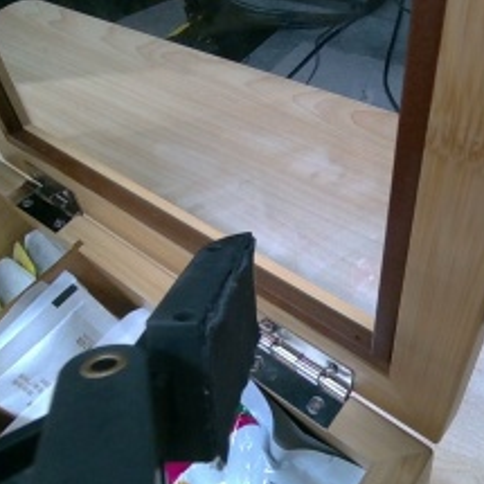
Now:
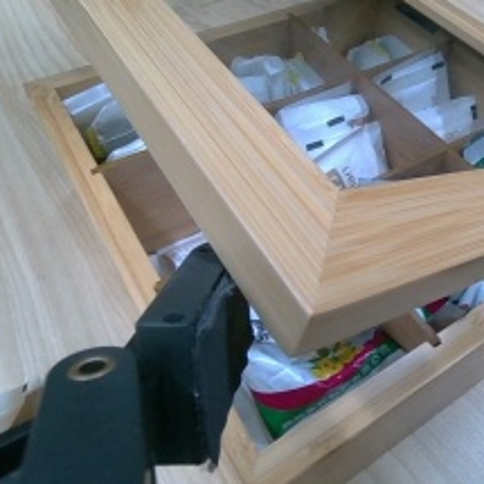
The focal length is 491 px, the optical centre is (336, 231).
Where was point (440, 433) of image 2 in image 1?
out of view
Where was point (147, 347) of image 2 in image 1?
on the gripper
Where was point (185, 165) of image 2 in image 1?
out of view
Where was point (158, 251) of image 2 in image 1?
out of view
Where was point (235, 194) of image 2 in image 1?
out of view
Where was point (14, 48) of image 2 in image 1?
out of view
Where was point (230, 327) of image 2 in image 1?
on the gripper
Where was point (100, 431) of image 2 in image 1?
on the gripper
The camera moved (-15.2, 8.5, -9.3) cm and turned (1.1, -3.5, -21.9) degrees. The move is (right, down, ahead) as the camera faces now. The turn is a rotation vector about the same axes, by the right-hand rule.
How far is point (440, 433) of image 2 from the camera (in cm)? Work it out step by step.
Same point in image 1: out of view, so can't triangulate
Depth by eye ≈ 22.1 cm
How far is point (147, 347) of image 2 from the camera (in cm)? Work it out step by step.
Same point in image 1: it moves with the camera, so can't triangulate
Depth by eye ≈ 6.8 cm
